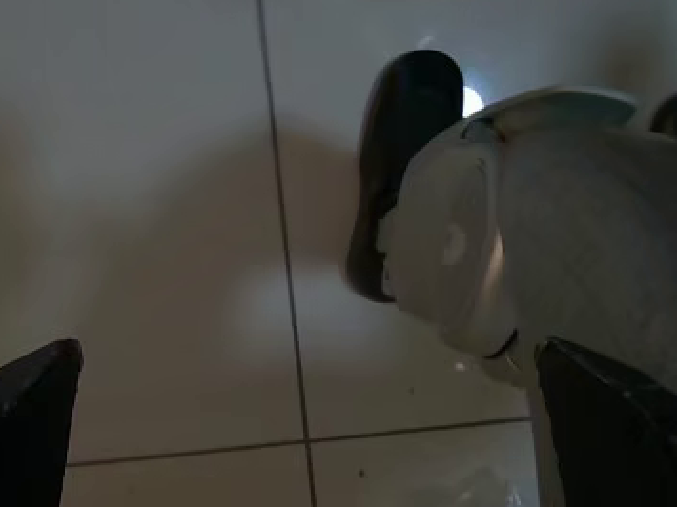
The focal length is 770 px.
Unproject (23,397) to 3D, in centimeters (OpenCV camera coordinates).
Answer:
(-3.7, 1.7, 8.6)

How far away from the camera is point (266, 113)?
583 mm

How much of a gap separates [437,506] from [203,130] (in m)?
0.36

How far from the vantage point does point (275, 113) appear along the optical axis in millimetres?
584

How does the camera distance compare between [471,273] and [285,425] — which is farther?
[285,425]

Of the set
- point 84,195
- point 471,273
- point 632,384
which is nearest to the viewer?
point 632,384

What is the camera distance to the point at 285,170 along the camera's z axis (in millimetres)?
594

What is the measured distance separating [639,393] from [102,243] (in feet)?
1.79

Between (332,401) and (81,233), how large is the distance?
0.804 feet

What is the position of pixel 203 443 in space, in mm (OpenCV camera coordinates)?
(-115, 161, 632)

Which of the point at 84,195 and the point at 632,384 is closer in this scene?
the point at 632,384

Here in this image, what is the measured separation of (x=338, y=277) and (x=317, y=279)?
0.055ft

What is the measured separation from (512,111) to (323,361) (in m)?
0.38

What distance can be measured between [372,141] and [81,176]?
0.23 meters

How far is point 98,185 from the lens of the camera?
0.58 meters

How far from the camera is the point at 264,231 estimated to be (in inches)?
23.65

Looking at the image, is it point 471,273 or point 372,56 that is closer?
point 471,273

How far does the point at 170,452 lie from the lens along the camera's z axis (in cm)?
63.3

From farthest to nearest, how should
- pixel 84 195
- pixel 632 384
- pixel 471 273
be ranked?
1. pixel 84 195
2. pixel 471 273
3. pixel 632 384

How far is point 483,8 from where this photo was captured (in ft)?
1.91

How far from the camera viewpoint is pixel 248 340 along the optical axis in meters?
0.62

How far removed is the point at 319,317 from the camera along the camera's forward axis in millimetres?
616

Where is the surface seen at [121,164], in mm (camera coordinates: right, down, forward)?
(-168, -68, 580)
